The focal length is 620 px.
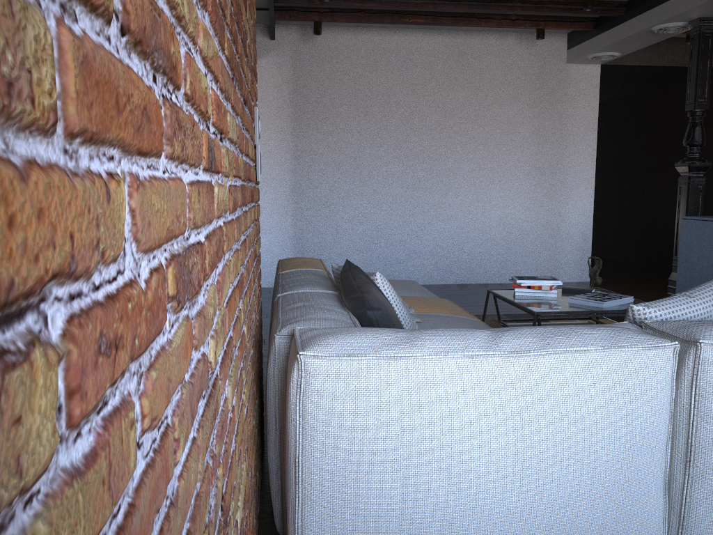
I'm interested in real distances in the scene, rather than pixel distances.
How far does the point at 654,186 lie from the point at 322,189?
187 inches

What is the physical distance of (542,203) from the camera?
6.92 metres

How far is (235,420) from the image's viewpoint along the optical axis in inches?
45.5

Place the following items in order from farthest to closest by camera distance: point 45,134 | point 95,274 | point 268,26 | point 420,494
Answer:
point 268,26, point 420,494, point 95,274, point 45,134

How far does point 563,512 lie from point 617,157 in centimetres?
870

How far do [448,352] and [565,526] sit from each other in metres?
0.55

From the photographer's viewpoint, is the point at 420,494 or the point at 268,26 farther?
the point at 268,26

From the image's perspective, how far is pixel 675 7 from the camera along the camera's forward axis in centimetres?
487

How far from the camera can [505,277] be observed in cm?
698

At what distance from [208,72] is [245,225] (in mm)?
717

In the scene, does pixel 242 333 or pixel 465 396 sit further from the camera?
pixel 465 396

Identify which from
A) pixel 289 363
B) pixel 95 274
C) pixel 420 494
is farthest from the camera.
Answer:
pixel 289 363

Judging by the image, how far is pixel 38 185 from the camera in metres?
0.23

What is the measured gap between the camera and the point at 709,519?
1.68m

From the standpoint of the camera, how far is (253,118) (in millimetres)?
2036

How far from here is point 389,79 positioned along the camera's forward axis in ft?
21.5

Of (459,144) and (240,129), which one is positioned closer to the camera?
(240,129)

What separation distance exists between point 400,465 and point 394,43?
575 cm

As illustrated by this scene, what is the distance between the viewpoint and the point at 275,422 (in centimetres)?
184

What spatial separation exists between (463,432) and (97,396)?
1.35 m

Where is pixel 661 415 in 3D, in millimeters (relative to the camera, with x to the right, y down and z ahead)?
(807, 381, 1636)

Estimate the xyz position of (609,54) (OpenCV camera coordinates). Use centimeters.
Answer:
(255, -218, 621)

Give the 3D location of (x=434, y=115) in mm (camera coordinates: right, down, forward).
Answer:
(836, -1675, 6652)
